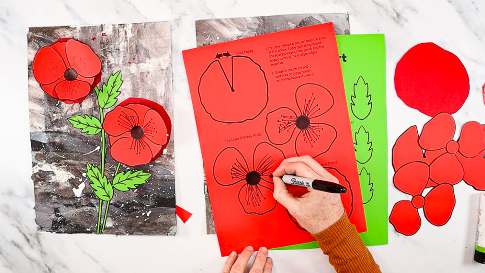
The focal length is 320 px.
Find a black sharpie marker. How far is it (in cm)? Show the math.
Position in the image: (314, 184)
Edges: (281, 177), (346, 190)
Apparent size = √((346 − 281)² + (190 − 177)²) = 66 px
Physical size ≈ 8.1 cm
Distance = focal length × physical size ÷ apparent size = 320 × 8.1 ÷ 66 = 39.3 cm
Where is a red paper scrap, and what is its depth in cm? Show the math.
Position in the image: (431, 79)
Edges: (399, 60), (464, 101)
Apparent size = √((464 − 399)² + (101 − 60)²) = 77 px
Physical size ≈ 11.2 cm
Distance = focal length × physical size ÷ apparent size = 320 × 11.2 ÷ 77 = 46.5 cm
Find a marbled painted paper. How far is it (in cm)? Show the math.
Position in the image: (103, 129)
Edges: (97, 25), (108, 232)
Apparent size = √((108 − 97)² + (232 − 25)²) = 207 px
Physical size ≈ 31.1 cm
Distance = focal length × physical size ÷ apparent size = 320 × 31.1 ÷ 207 = 48.1 cm
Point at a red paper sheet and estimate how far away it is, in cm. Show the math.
Position in the image: (270, 128)
Edges: (258, 247), (276, 33)
Apparent size = √((276 − 258)² + (247 − 33)²) = 215 px
Physical size ≈ 31.3 cm
Distance = focal length × physical size ÷ apparent size = 320 × 31.3 ÷ 215 = 46.6 cm
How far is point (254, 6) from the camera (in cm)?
46.5
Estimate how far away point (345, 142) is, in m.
0.464
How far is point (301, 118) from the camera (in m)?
0.467
